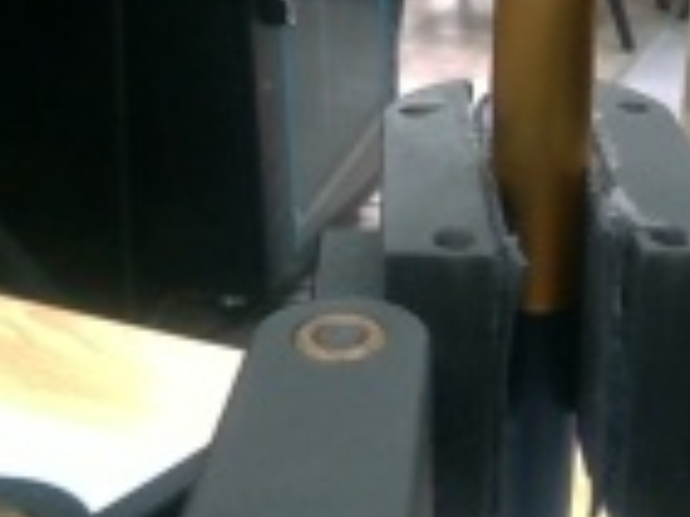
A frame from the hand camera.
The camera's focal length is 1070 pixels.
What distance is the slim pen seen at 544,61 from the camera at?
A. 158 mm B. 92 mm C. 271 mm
B. 92 mm
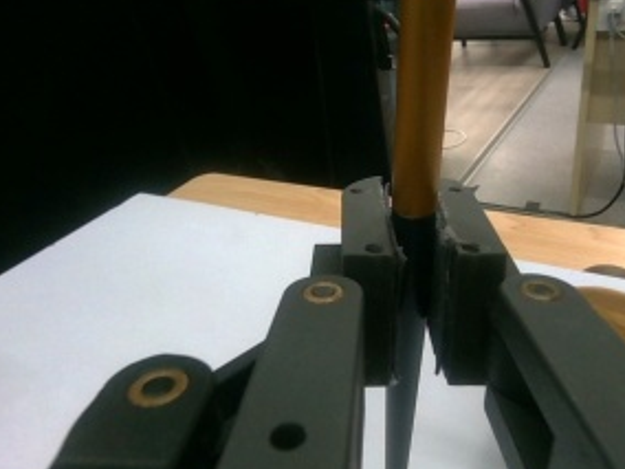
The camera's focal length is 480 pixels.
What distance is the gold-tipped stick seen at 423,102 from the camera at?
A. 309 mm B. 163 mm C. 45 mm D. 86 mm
D. 86 mm
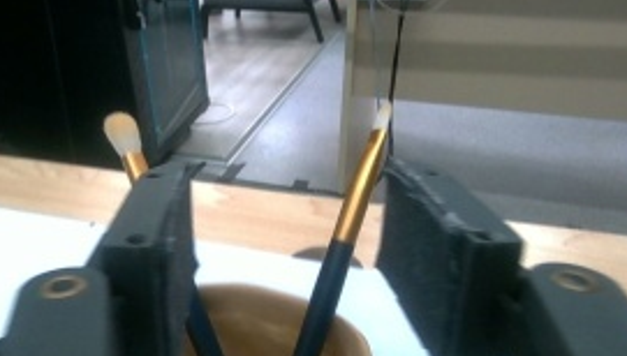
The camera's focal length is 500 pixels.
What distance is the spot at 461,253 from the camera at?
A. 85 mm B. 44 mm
A. 85 mm
